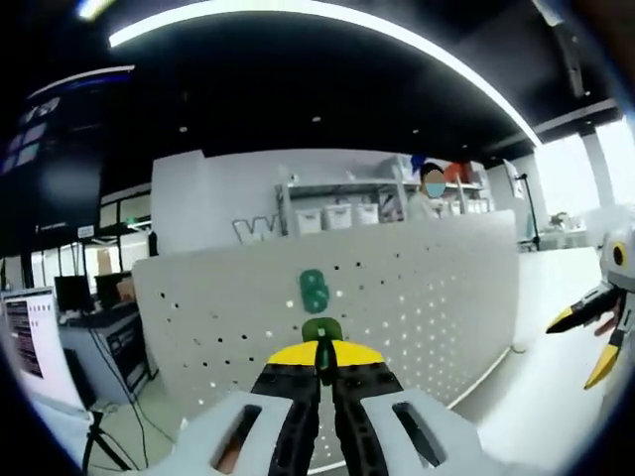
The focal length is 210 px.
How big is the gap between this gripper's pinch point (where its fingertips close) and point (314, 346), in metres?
0.025

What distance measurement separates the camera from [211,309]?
174mm

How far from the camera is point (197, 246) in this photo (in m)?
2.246

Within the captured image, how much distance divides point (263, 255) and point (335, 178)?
2.868 metres

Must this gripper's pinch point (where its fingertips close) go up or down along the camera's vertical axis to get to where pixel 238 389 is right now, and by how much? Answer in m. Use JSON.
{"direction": "down", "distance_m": 0.105}

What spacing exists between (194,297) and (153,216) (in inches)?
107.78

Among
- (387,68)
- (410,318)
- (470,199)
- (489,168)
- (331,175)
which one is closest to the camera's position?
(410,318)

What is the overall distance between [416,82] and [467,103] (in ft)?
3.524

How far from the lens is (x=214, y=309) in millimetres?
175

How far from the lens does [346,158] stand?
2977 mm

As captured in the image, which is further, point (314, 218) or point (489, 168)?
point (489, 168)

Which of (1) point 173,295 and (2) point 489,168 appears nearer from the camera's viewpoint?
(1) point 173,295

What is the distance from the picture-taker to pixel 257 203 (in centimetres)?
258.4

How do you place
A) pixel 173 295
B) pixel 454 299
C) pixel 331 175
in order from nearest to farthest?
pixel 173 295 → pixel 454 299 → pixel 331 175

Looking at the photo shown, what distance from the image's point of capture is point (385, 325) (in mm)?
224

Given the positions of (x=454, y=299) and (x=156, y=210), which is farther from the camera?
(x=156, y=210)

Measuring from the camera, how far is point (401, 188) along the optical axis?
245.4 cm

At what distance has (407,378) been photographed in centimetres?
23.1

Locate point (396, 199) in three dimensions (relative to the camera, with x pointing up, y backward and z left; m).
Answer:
(0.649, -2.995, -1.135)

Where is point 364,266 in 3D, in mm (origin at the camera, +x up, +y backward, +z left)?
(-25, -220, -46)

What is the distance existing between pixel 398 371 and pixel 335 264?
0.172 meters

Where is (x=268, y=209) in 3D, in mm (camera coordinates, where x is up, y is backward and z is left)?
(425, -2628, 676)

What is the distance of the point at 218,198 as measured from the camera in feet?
7.922

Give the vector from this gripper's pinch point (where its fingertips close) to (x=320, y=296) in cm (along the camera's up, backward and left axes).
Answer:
(-0.2, -7.9, -0.2)

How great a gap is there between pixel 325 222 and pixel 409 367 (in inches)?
78.51

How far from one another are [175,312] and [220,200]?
259.6 centimetres

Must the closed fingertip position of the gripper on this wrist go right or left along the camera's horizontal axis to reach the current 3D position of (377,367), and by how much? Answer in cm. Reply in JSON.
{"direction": "right", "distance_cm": 2.5}
